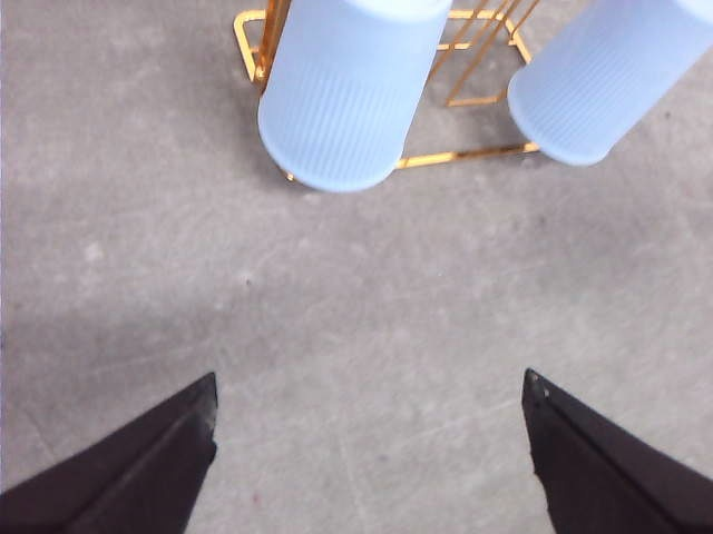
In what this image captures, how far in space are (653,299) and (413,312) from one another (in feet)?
0.636

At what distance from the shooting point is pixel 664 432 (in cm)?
34.0

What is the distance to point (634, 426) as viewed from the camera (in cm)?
33.4

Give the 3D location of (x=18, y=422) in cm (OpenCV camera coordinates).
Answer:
(-16.0, 7.1, 23.1)

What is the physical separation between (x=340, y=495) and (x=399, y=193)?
0.188 metres

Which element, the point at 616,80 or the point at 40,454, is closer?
the point at 40,454

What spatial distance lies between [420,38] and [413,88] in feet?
0.096

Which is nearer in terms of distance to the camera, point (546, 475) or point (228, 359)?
point (546, 475)

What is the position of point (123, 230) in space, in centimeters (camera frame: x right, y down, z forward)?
(-13.4, -1.9, 27.5)

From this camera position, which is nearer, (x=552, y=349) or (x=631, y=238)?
(x=552, y=349)

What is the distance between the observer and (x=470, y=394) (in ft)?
1.005

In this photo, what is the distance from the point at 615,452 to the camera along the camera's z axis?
0.088 metres

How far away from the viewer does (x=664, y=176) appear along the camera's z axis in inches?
16.89

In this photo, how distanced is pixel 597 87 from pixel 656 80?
0.031m

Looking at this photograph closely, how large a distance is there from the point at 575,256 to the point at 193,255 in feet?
0.859

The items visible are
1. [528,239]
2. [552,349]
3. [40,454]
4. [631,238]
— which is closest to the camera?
[40,454]

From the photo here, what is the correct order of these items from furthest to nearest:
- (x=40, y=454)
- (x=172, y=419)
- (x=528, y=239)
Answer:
1. (x=528, y=239)
2. (x=40, y=454)
3. (x=172, y=419)

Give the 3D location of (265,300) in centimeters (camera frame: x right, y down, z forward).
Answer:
(-6.0, 2.0, 28.7)

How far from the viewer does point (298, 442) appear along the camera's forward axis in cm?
26.6

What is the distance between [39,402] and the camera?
0.236 meters

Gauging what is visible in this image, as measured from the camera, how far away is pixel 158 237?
0.918 feet

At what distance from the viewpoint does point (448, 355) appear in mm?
311

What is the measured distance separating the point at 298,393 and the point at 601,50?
25.5 centimetres
